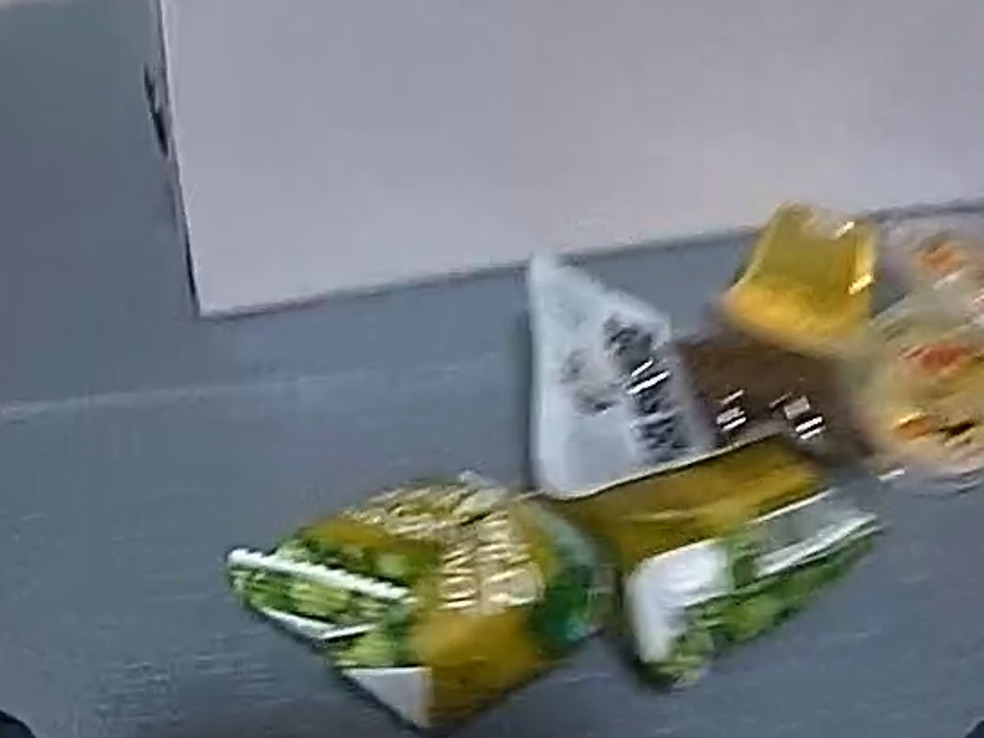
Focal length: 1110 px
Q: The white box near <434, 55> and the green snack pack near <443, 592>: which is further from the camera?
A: white box
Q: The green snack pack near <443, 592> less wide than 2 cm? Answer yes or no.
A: no
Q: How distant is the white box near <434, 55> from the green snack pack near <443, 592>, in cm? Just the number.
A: 13.7
